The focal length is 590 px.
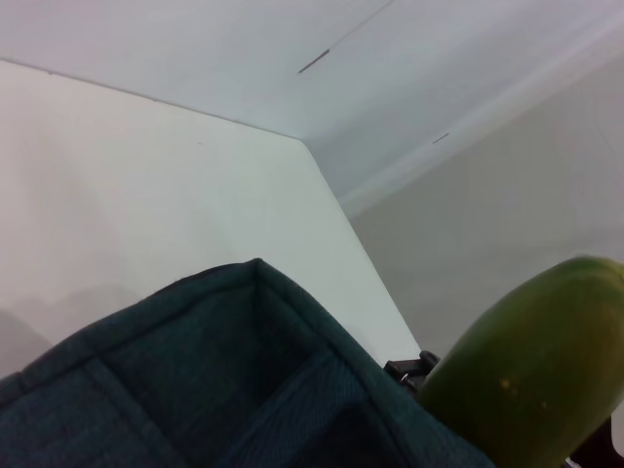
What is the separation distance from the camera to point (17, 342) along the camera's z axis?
338 millimetres

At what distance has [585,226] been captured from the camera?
4.676 ft

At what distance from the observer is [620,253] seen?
141.6cm

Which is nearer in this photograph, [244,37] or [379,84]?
[244,37]

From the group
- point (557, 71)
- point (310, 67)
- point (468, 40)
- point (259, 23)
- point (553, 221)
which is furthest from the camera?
point (553, 221)

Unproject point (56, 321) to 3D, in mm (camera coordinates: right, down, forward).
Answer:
(-153, 52, 368)

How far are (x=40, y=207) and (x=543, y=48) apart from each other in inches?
36.01

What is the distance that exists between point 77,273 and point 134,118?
0.205 m

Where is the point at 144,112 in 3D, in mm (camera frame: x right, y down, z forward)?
(-156, -120, 578)

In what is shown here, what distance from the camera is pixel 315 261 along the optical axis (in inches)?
29.15

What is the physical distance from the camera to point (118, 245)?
0.452 m

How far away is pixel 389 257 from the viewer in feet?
5.214

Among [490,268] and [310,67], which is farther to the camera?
[490,268]

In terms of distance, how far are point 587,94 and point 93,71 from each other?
1192mm

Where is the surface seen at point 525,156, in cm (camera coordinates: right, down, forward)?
(52.4, -19.2, 142.9)

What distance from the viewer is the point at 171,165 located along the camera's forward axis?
22.47 inches

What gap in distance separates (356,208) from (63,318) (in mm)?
1200

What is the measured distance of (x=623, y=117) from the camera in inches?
53.09

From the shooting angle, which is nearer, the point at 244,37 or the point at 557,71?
the point at 244,37

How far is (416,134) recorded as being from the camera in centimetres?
117.8

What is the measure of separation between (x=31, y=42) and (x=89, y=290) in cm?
19.1

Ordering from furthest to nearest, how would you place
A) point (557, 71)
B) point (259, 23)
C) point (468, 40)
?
point (557, 71), point (468, 40), point (259, 23)

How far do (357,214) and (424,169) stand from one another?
0.709 feet
